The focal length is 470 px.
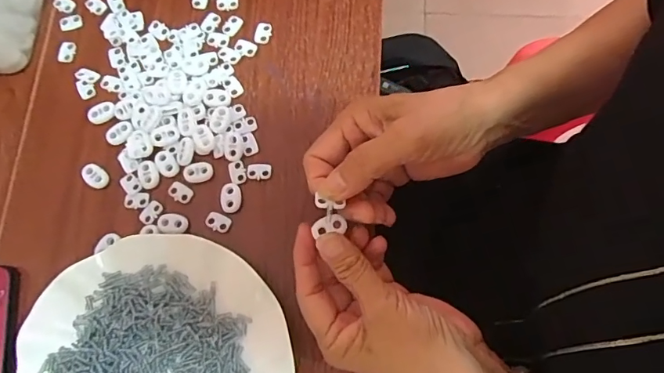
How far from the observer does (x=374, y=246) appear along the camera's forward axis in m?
0.302

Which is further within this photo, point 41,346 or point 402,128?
point 41,346

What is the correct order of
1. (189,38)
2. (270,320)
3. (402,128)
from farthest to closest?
(189,38) → (270,320) → (402,128)

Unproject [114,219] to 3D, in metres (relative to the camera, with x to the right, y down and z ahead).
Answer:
(-0.169, 0.025, 0.367)

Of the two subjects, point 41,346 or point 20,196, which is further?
point 20,196

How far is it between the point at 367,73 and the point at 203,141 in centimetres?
14.3

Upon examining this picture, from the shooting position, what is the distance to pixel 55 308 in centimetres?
33.0

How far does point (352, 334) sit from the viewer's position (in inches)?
11.19

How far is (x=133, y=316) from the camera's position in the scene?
33.1 centimetres

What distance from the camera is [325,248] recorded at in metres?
0.286

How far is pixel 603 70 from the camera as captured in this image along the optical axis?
12.84 inches

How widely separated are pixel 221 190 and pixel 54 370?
16.6cm

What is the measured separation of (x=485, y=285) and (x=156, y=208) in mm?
274

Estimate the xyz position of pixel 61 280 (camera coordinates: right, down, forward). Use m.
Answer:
(-0.190, 0.066, 0.331)

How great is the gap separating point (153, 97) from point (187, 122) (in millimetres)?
35

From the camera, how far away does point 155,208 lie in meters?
0.364

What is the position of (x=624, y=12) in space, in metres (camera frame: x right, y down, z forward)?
(0.214, -0.127, 0.345)

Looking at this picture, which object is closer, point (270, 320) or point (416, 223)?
point (270, 320)

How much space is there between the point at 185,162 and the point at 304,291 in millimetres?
150

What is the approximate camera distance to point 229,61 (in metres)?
0.394

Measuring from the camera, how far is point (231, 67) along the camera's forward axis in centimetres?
39.2

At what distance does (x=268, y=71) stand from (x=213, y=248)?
15.4 cm

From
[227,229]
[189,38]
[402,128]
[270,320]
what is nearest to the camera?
[402,128]
